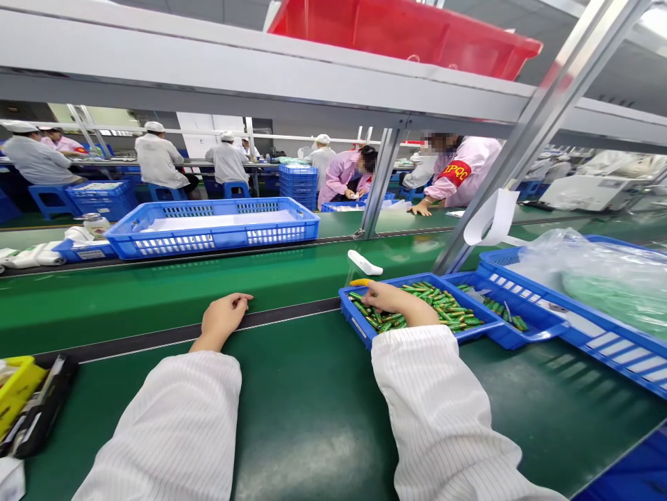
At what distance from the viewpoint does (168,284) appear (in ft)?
1.759

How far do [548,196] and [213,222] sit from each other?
259.8cm

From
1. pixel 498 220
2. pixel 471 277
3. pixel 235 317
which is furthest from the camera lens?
pixel 471 277

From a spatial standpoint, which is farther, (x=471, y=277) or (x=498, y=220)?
(x=471, y=277)

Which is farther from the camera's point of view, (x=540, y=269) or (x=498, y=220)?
(x=540, y=269)

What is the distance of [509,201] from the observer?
41.3 cm

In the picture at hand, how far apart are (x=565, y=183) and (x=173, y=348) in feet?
8.891

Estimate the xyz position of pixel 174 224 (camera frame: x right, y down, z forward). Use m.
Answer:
(-0.641, -0.139, 0.813)

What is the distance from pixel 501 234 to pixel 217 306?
0.541 metres

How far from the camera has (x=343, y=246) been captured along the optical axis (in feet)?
2.864

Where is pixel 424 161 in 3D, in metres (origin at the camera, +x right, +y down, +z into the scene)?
(1.704, -2.268, 4.346)

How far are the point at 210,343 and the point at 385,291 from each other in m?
0.297

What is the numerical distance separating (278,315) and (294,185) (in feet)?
9.460

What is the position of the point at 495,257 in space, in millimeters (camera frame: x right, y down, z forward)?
(399, 25, 583)

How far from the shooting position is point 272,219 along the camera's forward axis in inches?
40.51

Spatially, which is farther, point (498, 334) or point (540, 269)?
point (540, 269)

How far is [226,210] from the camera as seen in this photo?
0.949m

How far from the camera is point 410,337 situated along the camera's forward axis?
0.274 meters

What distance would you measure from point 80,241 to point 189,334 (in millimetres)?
526

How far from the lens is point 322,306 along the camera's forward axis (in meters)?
0.468

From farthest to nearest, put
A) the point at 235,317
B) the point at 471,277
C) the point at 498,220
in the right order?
the point at 471,277
the point at 498,220
the point at 235,317

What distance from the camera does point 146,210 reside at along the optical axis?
767 millimetres

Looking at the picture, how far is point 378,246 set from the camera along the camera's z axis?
5.620 ft
